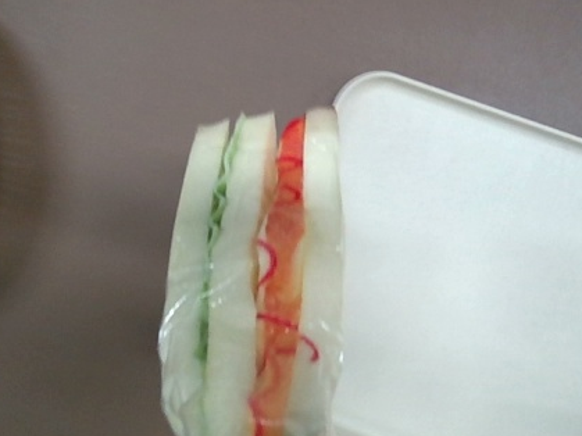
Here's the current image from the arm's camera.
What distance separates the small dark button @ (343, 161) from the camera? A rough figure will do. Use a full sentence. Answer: I can't find the small dark button in this picture.
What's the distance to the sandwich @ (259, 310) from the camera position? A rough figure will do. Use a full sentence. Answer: The camera sees the sandwich @ (259, 310) at a depth of 14 cm.
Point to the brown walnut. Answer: I don't see a brown walnut.
